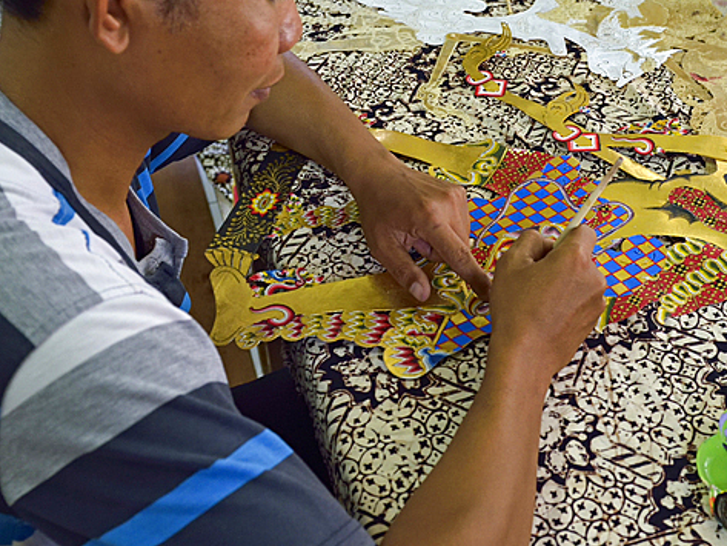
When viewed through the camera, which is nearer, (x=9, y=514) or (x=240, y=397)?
(x=9, y=514)

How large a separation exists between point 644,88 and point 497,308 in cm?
58

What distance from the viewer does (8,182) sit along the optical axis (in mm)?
739

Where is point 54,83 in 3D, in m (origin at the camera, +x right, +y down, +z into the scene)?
(-0.24, -0.15, 0.80)

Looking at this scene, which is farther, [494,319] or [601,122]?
[601,122]

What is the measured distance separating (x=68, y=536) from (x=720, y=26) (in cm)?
123

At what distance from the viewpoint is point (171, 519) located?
2.11 ft

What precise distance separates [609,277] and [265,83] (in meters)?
0.46

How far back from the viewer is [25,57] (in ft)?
2.62

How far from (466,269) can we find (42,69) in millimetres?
471

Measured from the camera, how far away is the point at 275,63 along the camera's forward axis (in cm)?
84

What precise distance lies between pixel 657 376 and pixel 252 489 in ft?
1.57

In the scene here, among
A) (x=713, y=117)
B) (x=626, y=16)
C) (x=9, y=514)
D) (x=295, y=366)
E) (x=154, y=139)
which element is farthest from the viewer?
(x=626, y=16)

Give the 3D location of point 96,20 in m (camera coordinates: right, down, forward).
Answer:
(-0.20, -0.19, 0.73)

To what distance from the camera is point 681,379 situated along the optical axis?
949 mm

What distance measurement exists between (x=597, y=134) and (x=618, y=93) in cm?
12

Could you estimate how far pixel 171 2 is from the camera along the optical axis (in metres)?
0.74

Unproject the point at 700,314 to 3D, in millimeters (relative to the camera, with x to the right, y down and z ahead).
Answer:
(372, 47, 1013)

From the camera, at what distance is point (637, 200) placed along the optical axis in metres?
1.16

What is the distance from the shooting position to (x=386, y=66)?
1427 millimetres

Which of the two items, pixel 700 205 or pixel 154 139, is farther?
pixel 700 205

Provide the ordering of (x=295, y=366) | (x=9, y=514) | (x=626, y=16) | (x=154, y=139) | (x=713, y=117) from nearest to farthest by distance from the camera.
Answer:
(x=9, y=514) < (x=154, y=139) < (x=295, y=366) < (x=713, y=117) < (x=626, y=16)

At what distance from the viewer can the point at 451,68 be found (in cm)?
142
